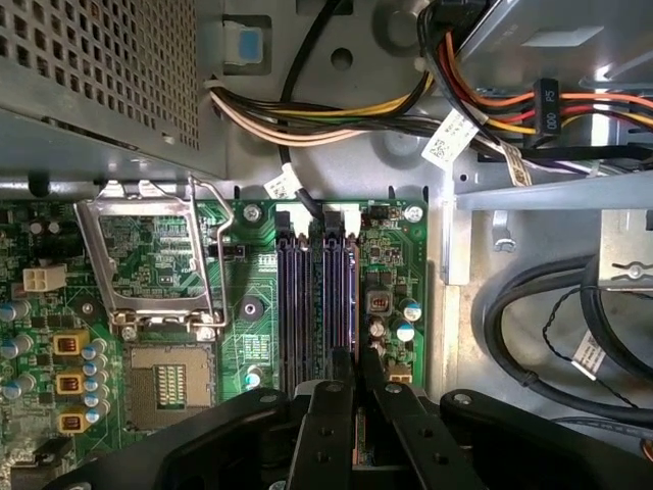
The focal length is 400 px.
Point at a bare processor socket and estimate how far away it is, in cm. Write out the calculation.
Pixel: (168, 383)
Opposite edges: (127, 387), (213, 387)
Span in pixels = 213 - 127 = 86 px
Actual span: about 4.1 cm
Depth = focal length * actual span / span in pixels = 400 * 4.1 / 86 = 19.1 cm
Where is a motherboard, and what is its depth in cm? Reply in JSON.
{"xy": [393, 256], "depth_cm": 18.3}
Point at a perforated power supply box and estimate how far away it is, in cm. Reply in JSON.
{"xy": [93, 71], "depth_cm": 7.9}
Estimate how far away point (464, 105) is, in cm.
13.6
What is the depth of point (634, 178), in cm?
7.6
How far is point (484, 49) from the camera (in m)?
0.129
